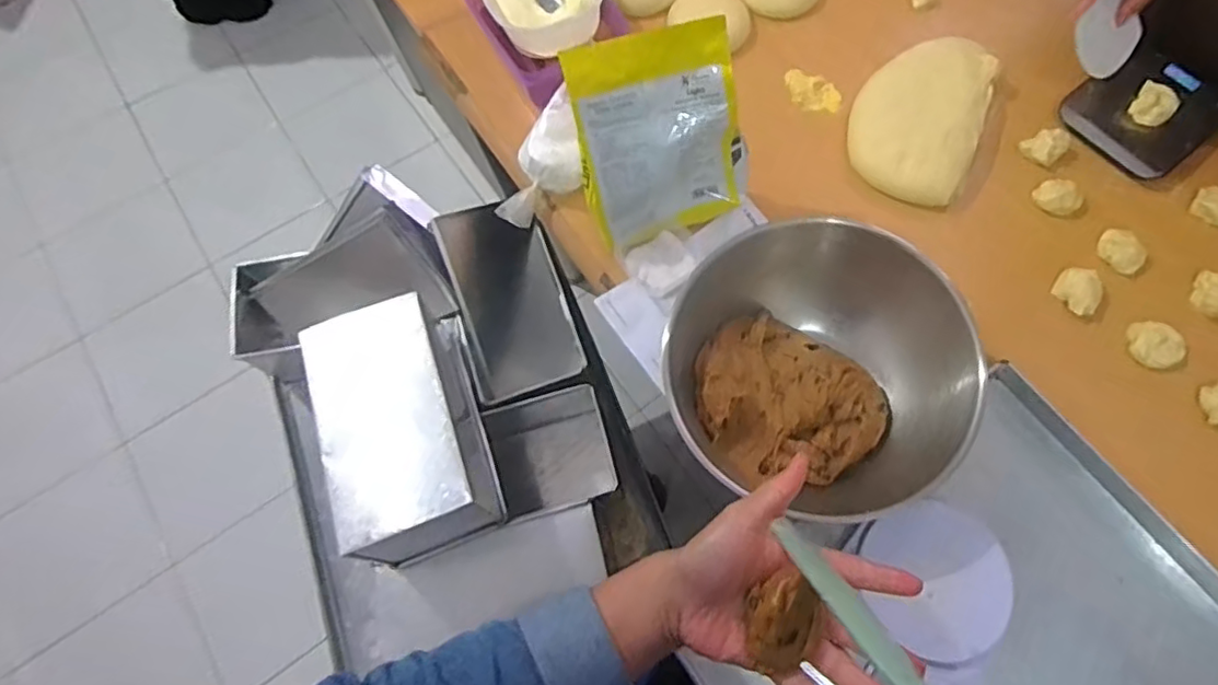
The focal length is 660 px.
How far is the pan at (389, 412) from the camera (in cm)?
71.2
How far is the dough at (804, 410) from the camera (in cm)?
60.0
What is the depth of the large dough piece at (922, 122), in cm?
75.1
